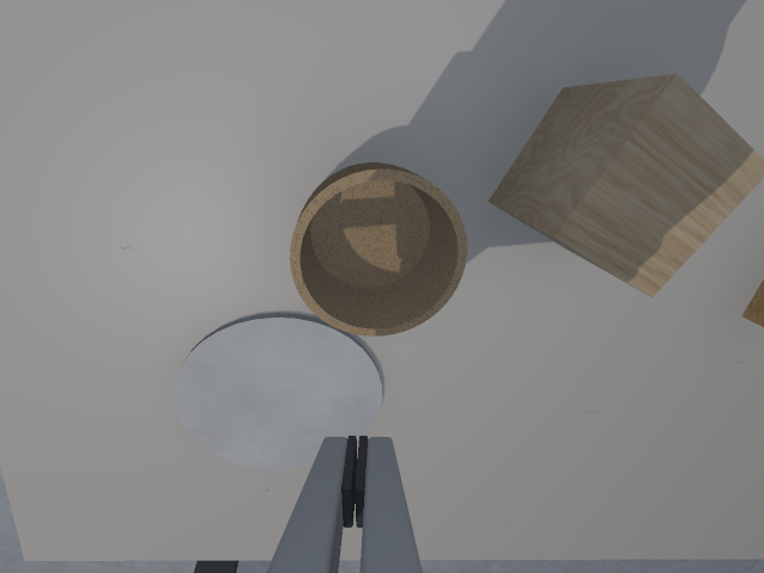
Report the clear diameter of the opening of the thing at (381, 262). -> 54 mm
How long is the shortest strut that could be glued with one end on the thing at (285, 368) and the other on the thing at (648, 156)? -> 89 mm
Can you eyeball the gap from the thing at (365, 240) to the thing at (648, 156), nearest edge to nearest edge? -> 23 mm
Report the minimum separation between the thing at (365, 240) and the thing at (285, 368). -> 21 mm
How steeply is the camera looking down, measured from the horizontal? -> 63°
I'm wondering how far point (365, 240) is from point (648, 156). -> 98 mm
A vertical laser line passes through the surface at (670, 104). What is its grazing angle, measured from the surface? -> 90°
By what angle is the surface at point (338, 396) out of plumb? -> 90°
